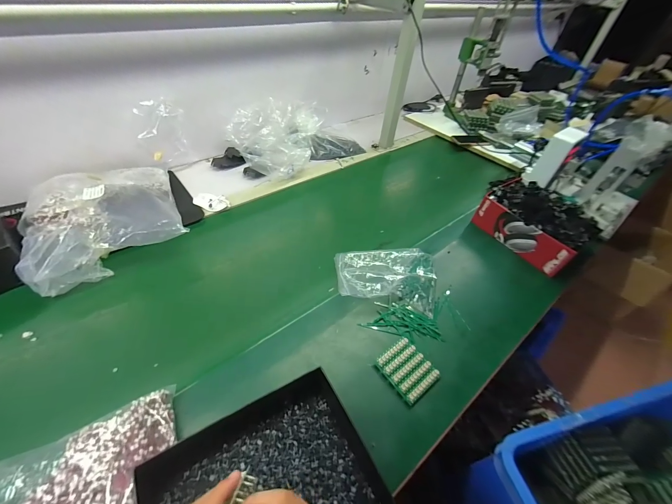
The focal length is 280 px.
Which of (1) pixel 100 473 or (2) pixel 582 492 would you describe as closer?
(1) pixel 100 473

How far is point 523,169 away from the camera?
35.36 inches

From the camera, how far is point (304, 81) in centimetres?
103.3

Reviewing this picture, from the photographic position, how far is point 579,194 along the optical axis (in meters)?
0.89

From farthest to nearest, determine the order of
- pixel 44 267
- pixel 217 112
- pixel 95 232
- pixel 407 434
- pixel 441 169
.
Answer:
pixel 441 169
pixel 217 112
pixel 95 232
pixel 44 267
pixel 407 434

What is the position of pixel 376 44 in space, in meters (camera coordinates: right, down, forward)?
(0.161, -0.826, 1.128)

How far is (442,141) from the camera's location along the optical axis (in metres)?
1.20

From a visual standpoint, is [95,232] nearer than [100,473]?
No

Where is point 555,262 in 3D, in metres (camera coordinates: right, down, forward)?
(0.515, 0.024, 0.665)

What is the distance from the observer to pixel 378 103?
1.29 meters

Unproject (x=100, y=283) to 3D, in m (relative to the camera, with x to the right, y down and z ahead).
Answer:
(-0.479, 0.065, 0.577)

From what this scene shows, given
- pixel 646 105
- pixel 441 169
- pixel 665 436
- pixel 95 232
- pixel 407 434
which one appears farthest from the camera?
pixel 646 105

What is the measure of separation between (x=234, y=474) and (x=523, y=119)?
1.43 metres

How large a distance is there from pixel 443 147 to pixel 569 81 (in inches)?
69.26

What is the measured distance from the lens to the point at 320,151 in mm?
990

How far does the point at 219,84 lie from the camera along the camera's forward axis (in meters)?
0.87

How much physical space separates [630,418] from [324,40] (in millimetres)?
1369

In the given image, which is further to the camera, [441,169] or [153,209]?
[441,169]

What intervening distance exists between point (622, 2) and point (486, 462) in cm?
278.8

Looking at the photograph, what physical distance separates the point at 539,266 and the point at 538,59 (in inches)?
82.74

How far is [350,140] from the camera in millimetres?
1045

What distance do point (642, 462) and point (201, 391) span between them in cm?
99.5

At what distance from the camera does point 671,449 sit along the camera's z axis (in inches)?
25.16
